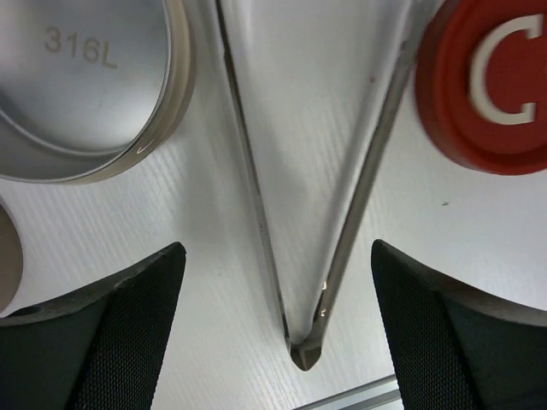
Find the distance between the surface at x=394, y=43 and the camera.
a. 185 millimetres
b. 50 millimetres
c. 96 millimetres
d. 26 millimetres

a

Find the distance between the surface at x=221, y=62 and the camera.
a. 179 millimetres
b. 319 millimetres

a

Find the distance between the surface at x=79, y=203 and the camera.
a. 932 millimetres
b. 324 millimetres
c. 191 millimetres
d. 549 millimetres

c

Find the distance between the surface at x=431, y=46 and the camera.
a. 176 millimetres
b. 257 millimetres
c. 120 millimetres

a

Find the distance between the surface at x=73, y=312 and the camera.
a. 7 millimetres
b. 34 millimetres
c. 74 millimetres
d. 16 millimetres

c

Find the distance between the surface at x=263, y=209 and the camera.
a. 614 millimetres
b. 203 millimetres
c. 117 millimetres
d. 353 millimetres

b

